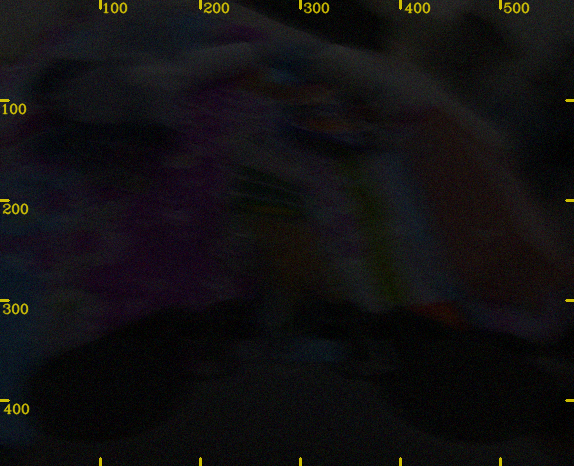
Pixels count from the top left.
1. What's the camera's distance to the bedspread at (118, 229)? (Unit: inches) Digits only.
6.3
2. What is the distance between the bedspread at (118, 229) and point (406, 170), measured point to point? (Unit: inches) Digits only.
15.9
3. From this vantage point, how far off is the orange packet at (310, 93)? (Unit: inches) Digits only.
14.5
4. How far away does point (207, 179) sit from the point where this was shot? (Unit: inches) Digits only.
8.8
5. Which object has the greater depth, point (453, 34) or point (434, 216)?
point (453, 34)
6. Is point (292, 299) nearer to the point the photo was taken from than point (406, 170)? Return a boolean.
True
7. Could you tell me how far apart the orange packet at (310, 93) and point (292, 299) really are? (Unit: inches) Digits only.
13.0
